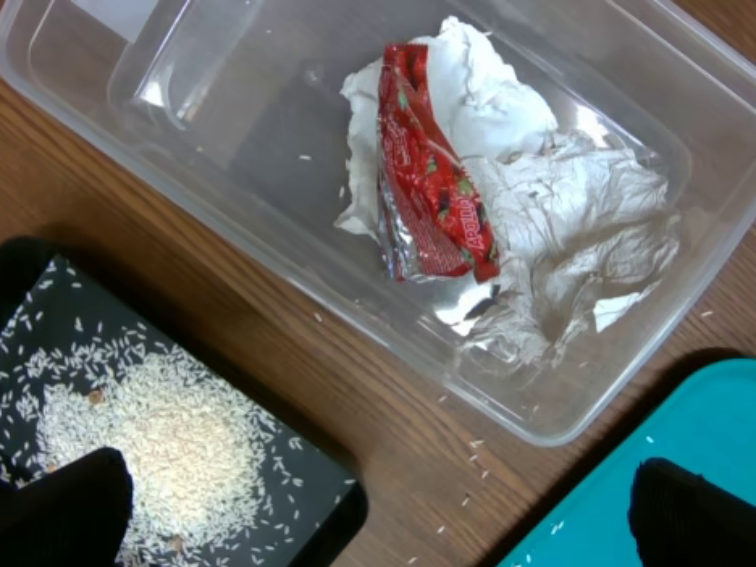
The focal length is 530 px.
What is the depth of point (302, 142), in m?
0.32
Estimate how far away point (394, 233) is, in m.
0.29
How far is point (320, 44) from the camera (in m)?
0.32
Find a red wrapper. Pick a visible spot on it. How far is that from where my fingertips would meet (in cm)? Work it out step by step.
Where the fingertips would meet: pixel (377, 478), depth ~ 9.5 cm
Red wrapper: pixel (436, 228), depth ~ 28.0 cm
Ahead = object depth - fingertip depth = 28.0 - 9.5 = 18.5 cm
Right of the fingertips ~ 3.0 cm
Down from the fingertips ~ -6.7 cm
Straight-line distance = sqrt(ahead**2 + right**2 + down**2) = sqrt(18.5**2 + 3.0**2 + (-6.7)**2) = 19.9 cm
